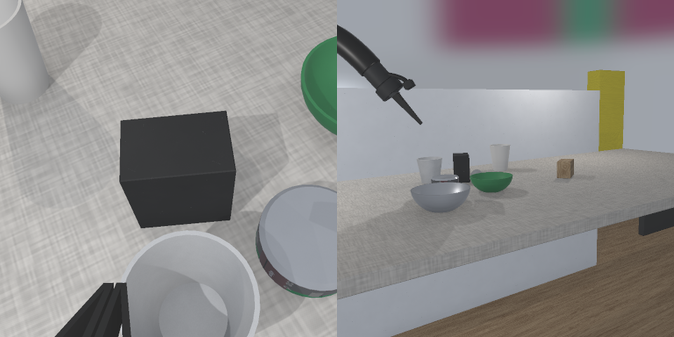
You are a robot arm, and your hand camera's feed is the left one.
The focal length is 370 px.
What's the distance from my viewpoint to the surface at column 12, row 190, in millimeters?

361 mm

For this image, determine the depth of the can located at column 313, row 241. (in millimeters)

271 mm

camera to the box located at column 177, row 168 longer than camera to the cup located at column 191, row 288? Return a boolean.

false

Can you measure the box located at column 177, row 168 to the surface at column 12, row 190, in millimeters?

191 mm

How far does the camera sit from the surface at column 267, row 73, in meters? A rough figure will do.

0.40 m

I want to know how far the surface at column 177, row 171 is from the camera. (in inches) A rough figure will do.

10 in

